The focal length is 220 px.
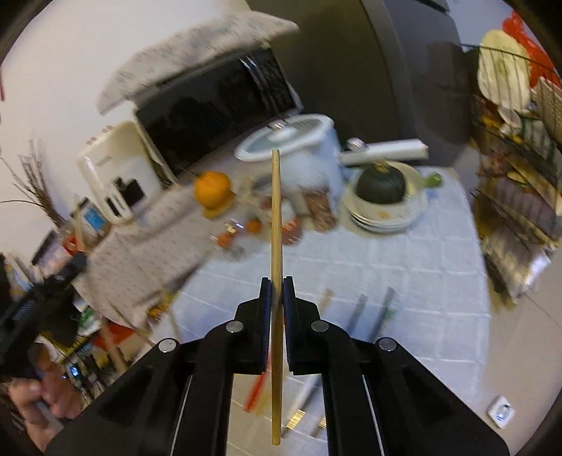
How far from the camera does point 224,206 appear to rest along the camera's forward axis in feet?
1.392

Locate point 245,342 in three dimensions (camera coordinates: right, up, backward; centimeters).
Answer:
(-1.2, -4.1, -7.3)

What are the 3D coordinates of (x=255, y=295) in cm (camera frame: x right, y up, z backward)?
(-4.0, -11.8, -39.3)

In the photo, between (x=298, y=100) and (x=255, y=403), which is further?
(x=298, y=100)

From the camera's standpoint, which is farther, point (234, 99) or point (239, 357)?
point (234, 99)

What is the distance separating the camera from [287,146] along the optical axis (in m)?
0.385

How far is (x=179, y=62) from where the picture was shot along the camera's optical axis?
38.0cm

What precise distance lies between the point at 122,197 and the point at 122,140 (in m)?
0.179

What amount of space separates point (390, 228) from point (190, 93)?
1.871 feet

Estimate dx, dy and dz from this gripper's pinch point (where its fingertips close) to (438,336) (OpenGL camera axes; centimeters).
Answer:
(22.1, -10.7, -8.1)

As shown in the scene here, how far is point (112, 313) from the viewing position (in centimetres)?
58.9

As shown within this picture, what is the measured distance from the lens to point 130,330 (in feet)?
2.488

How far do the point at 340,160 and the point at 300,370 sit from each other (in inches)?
18.07

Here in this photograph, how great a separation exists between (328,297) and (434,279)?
0.179 m

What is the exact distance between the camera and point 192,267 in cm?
68.6

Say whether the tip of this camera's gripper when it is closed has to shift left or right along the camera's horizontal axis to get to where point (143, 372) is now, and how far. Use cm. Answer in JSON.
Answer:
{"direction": "left", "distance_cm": 4.5}

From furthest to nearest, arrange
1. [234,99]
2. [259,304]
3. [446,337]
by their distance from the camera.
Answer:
[234,99], [446,337], [259,304]

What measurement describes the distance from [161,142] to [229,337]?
570mm

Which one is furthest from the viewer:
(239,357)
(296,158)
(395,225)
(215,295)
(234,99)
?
(234,99)

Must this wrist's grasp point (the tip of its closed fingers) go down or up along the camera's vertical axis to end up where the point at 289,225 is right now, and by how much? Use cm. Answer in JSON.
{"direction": "up", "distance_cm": 4.9}

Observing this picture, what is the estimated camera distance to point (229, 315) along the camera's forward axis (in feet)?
1.244

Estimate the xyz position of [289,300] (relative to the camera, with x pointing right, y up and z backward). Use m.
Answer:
(0.006, -0.031, -0.095)

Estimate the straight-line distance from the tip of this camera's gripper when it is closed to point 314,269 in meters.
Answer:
0.266

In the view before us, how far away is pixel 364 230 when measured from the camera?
403 mm

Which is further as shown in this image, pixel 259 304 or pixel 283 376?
pixel 283 376

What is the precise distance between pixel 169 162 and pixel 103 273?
1.480 ft

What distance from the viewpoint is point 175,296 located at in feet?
2.220
